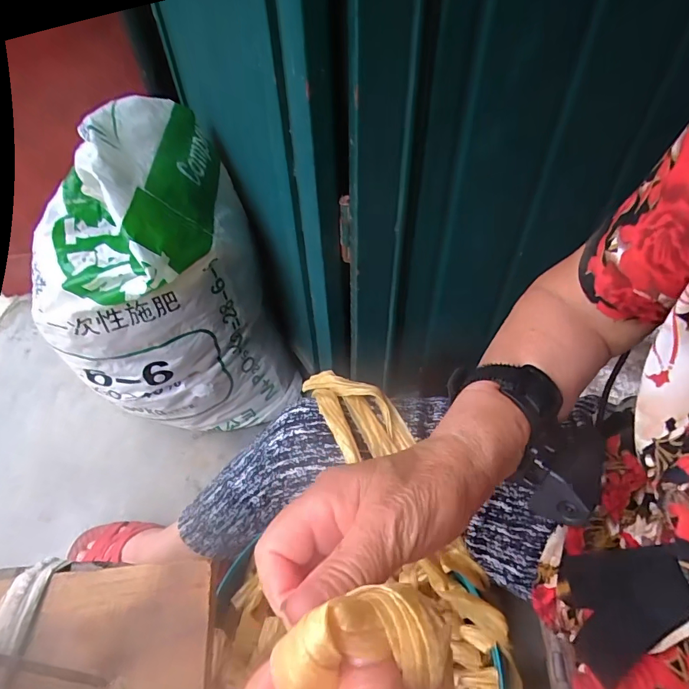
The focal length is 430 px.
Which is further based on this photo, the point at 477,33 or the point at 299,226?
the point at 299,226

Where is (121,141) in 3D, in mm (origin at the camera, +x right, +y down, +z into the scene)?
(-288, -263, 556)

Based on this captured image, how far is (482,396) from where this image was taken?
0.837 feet

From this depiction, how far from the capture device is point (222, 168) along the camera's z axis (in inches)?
27.52

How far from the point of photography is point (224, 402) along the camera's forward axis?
757mm

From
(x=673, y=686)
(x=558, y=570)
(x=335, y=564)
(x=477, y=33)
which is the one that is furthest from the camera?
(x=477, y=33)

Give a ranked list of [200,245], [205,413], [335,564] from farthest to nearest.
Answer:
[205,413] > [200,245] > [335,564]

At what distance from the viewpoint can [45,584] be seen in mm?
239

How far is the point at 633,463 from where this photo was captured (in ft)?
1.072

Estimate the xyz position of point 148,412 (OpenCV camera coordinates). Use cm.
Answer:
(-32.9, 11.4, 72.2)

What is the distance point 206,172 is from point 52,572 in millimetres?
568

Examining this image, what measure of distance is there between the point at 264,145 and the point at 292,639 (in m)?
0.545

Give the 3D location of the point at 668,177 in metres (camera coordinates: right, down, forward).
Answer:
(0.170, -0.088, 0.225)

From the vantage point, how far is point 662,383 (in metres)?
0.258

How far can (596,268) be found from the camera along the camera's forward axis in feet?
0.902

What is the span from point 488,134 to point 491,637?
1.577ft

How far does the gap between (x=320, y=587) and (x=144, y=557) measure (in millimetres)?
517

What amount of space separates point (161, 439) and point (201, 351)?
25.7cm

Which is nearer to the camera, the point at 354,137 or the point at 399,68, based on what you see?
the point at 399,68

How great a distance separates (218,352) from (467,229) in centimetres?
42.3

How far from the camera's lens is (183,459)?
782 millimetres

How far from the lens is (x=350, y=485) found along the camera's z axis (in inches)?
7.79

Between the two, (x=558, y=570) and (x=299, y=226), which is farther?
(x=299, y=226)
